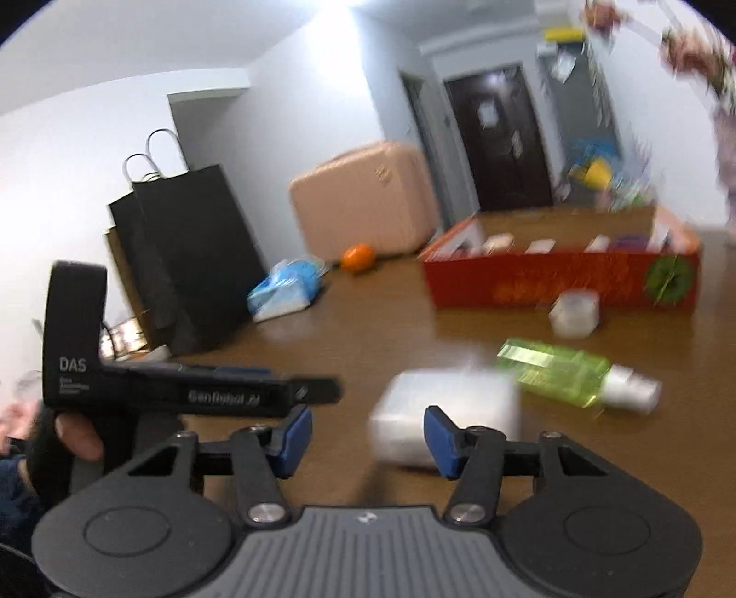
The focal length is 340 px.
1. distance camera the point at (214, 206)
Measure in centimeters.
about 59.1 cm
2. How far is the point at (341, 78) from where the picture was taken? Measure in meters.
about 2.401 m
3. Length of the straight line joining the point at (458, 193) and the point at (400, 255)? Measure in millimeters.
about 3908 mm
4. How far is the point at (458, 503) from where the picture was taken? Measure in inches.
about 2.3 in
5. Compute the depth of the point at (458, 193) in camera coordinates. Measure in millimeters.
about 4086 mm
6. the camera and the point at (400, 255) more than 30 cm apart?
yep
